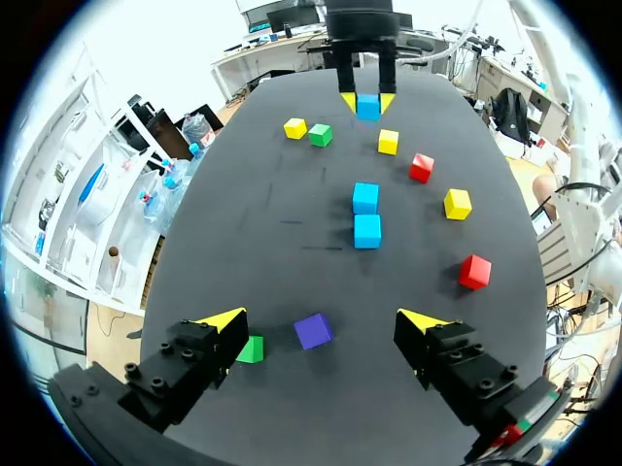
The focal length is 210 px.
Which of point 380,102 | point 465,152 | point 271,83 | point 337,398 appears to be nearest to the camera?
point 337,398

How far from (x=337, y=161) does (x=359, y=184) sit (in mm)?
89

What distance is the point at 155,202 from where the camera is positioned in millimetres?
983

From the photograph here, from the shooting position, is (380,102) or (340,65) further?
(380,102)

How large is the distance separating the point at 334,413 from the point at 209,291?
231mm

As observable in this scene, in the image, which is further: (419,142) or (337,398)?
(419,142)

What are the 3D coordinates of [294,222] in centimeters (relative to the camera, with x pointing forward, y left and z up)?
(28.2, 3.5, 2.0)

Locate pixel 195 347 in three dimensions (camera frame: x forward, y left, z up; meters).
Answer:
(0.060, 0.049, -0.043)

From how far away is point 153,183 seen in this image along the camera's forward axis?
109.7cm

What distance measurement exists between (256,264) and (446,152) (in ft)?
1.215

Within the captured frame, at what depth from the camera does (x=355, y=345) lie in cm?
20.1

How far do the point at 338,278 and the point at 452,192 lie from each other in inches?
7.44

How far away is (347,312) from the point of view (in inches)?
8.64

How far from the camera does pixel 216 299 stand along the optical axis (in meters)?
0.250

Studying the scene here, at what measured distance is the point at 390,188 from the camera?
28.1 cm

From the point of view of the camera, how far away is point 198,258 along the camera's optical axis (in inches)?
11.18

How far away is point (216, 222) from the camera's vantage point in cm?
30.9

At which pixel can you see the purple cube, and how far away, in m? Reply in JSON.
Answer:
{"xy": [311, 331], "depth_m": 0.189}
